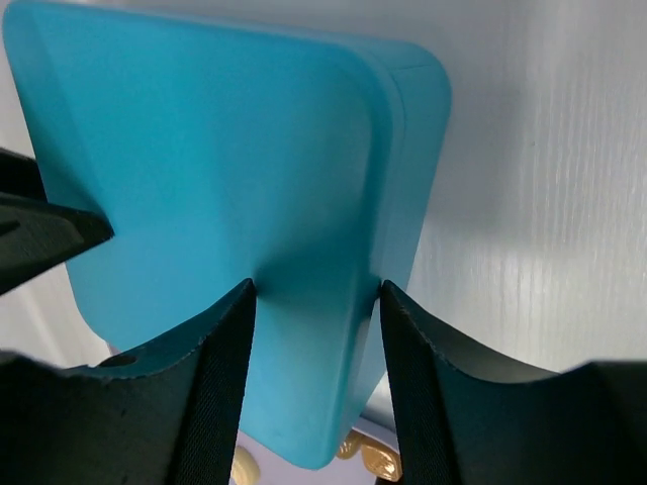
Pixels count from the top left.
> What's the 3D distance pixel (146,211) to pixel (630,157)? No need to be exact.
~18 cm
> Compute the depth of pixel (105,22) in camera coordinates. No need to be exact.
~13 cm
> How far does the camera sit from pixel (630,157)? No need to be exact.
~13 cm
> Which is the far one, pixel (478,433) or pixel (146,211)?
pixel (146,211)
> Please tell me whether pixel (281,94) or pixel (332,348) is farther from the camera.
pixel (332,348)
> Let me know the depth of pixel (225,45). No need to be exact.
~11 cm
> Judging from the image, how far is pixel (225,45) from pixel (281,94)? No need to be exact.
~2 cm
